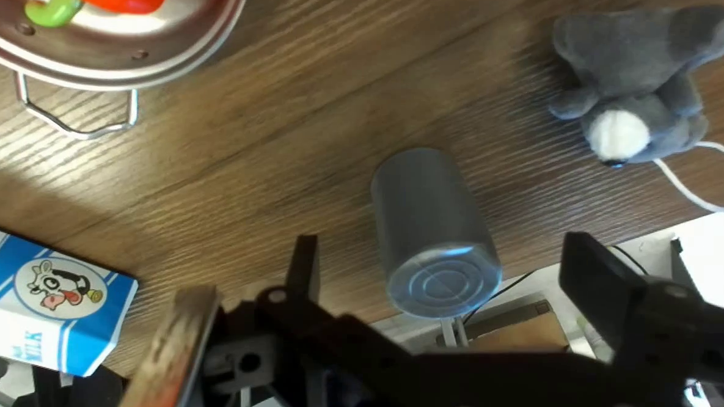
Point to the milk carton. x=50, y=299
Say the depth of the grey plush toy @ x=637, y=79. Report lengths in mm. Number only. 157
